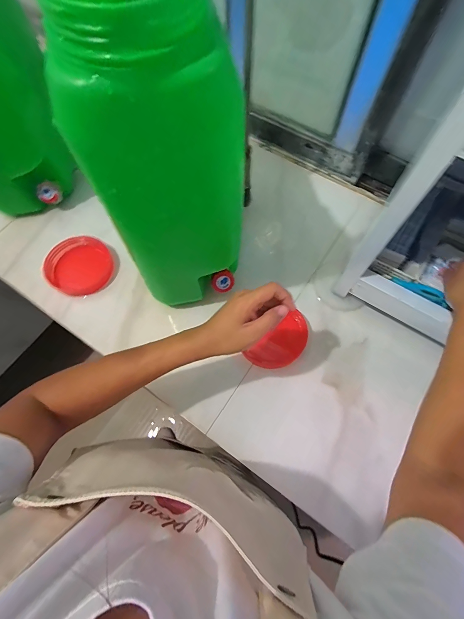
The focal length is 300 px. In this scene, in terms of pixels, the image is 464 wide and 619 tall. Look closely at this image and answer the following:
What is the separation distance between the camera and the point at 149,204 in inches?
12.32

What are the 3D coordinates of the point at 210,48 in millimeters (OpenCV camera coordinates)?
(-16, -195, 223)

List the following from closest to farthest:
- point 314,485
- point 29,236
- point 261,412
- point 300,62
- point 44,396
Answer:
point 44,396 → point 314,485 → point 261,412 → point 300,62 → point 29,236

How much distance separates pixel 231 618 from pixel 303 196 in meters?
0.662

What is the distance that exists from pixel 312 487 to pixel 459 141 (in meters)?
0.456

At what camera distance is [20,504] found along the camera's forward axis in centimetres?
20.8

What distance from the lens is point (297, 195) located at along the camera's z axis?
0.655 m

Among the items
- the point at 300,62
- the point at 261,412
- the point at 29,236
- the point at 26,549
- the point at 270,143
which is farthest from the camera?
the point at 270,143

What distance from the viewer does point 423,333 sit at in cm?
50.1

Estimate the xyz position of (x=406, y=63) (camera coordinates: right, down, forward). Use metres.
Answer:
(0.276, -0.389, 0.473)

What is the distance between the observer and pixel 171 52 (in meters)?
0.205

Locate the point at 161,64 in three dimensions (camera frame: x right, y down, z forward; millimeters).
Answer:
(-48, -168, 204)

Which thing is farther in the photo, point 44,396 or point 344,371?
point 344,371

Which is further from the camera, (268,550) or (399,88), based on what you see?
(399,88)

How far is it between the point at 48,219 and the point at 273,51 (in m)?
0.548

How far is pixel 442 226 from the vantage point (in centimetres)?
50.8

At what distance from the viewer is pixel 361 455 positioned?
1.502 feet

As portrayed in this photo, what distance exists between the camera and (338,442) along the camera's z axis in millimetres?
462

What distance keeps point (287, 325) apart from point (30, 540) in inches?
16.12

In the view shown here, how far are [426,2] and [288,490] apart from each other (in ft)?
2.355

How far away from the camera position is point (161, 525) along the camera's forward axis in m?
0.247

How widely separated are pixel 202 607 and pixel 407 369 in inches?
18.02

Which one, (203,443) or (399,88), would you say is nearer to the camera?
(399,88)
